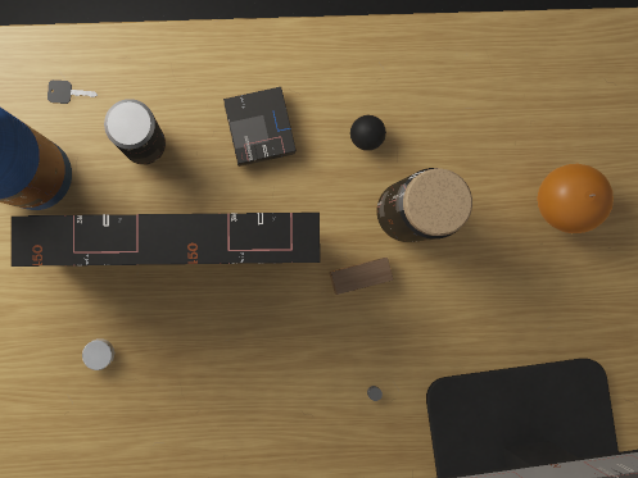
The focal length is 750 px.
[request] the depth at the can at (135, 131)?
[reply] Somewhere near 77.0 centimetres.
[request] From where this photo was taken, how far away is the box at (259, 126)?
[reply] 89.1 centimetres, roughly.
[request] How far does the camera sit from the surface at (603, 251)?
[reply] 96.2 centimetres from the camera.
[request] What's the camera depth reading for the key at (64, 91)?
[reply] Maybe 89.1 centimetres.
